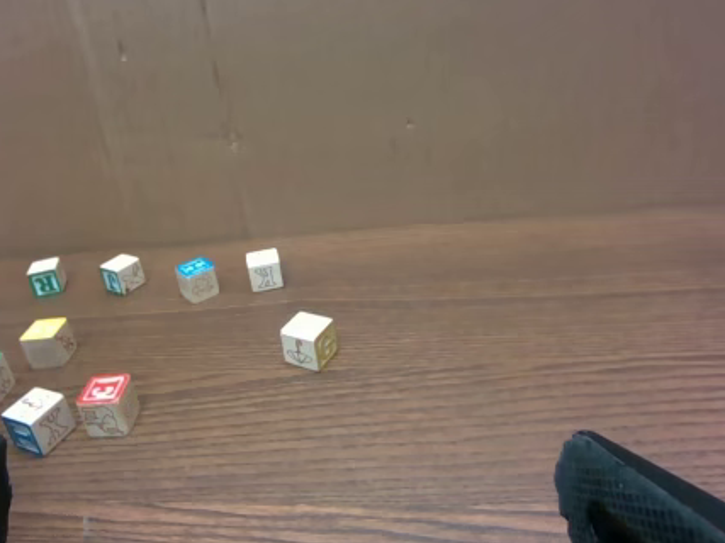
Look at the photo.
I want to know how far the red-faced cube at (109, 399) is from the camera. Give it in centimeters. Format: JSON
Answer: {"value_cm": 36.6}
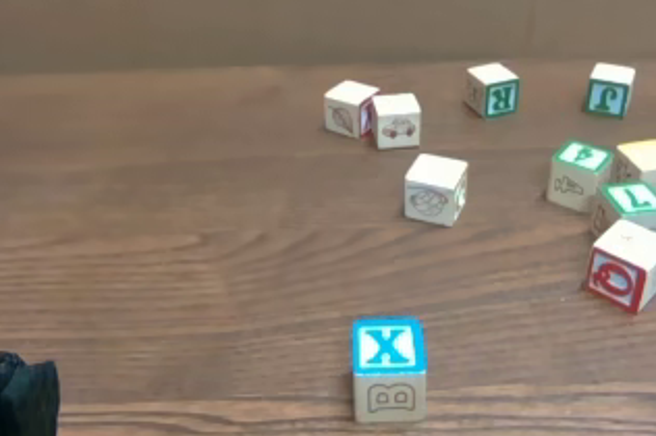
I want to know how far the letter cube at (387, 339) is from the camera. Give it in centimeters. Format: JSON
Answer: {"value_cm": 28.0}
